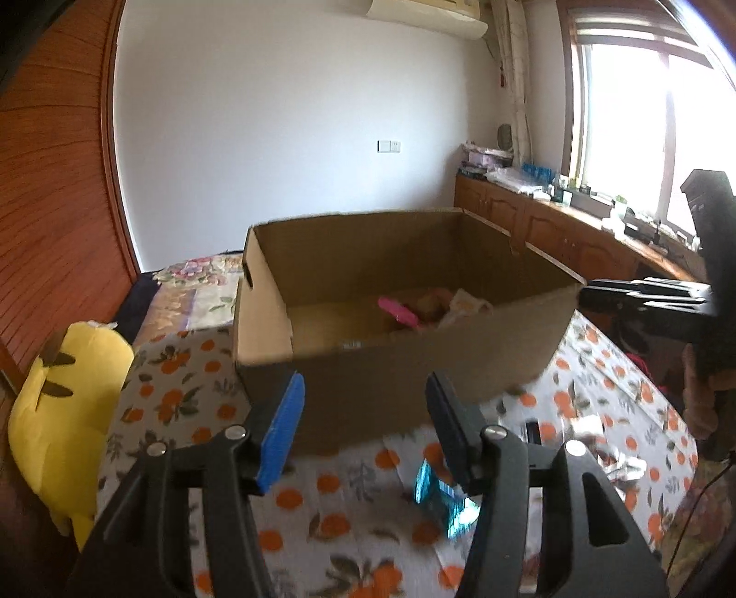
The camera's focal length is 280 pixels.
Give the pixel coordinates of a teal packet. -> x=441, y=501
Find the orange-print cloth and give the pixel. -> x=340, y=496
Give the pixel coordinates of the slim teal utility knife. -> The camera can't see the slim teal utility knife from here.
Which of the two, the spot at x=304, y=146 or the spot at x=407, y=178, is further from the camera? Reply in plain English. -> The spot at x=407, y=178 is farther.
